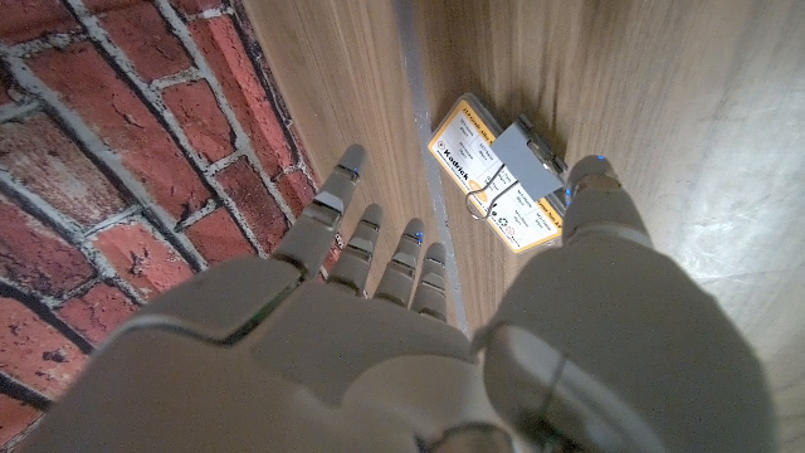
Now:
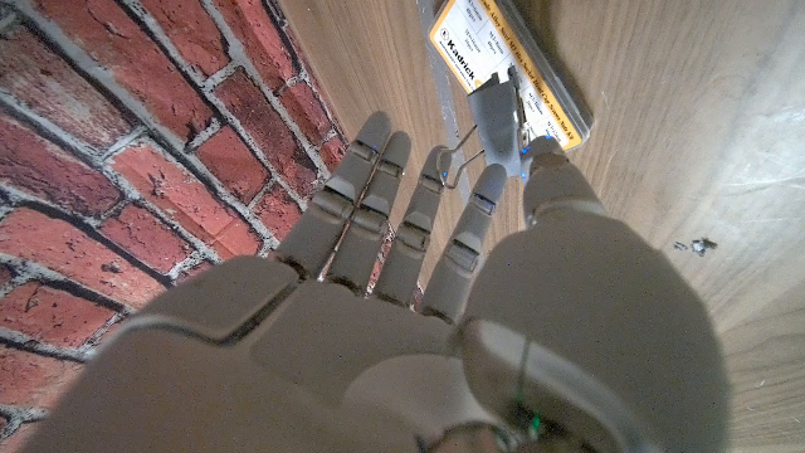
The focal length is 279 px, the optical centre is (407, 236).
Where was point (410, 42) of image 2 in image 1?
[407, 148]
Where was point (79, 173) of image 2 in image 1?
[54, 249]
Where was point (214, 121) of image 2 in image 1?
[210, 202]
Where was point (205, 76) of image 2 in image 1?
[209, 162]
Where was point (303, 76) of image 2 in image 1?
[300, 165]
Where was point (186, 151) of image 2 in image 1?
[177, 230]
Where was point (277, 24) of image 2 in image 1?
[282, 123]
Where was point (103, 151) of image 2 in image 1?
[88, 228]
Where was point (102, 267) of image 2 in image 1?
[44, 355]
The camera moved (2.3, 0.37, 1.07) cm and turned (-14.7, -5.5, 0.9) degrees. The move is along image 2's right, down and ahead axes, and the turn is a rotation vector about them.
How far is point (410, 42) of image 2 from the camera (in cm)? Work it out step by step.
In image 1: (407, 148)
Lens distortion: small, but non-square pixels can throw off triangulation
Estimated depth ≈ 25.7 cm
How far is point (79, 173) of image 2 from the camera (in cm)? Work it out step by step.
In image 1: (54, 249)
Lens distortion: small
With the camera's turn undone = (54, 249) rotated by (14.7, 5.5, -0.9) degrees = (111, 184)
Parallax in x = 111 - 79 = 32 px
Pixels from centre = 111 - 407 = -296 px
Depth = (focal length · move right - pixels from centre · move ahead) / parallax = (279 · 2.3 - (-296) · 1.07) / 32 = (641.7 - (-316.72)) / 32 = 958.42 / 32 = 30.0 cm
